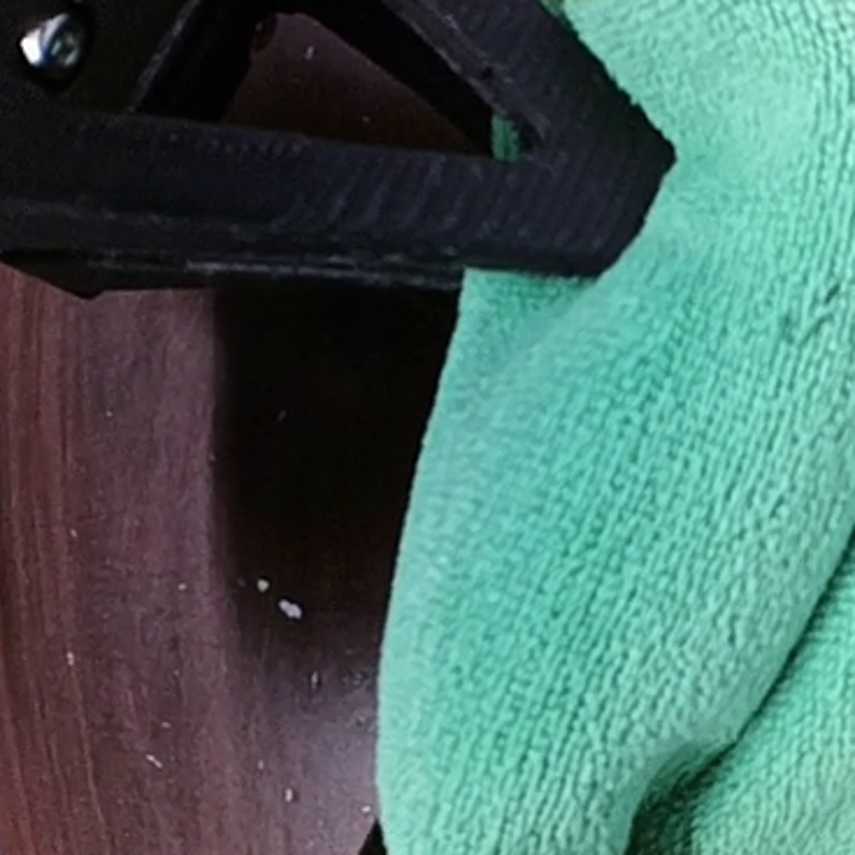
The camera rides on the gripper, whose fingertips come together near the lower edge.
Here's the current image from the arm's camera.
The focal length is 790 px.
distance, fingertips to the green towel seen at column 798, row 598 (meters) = 0.053
